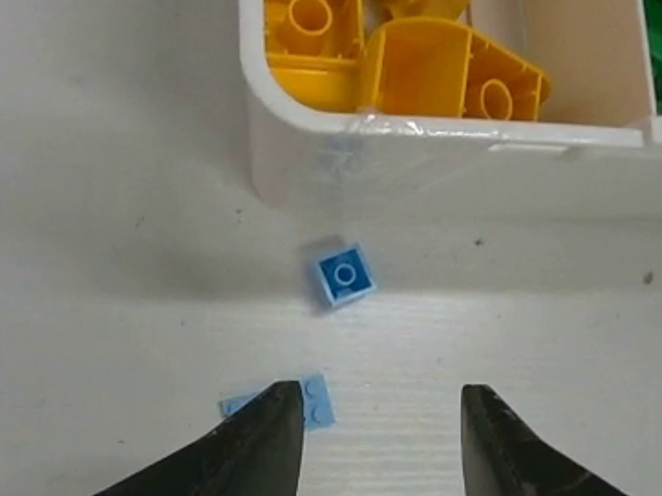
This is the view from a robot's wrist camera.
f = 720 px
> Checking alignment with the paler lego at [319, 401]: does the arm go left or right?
left
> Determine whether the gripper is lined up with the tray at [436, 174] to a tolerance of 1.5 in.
yep
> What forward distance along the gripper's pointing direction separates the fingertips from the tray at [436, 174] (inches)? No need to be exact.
about 2 in
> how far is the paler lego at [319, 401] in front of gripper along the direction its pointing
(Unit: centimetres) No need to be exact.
about 4 cm
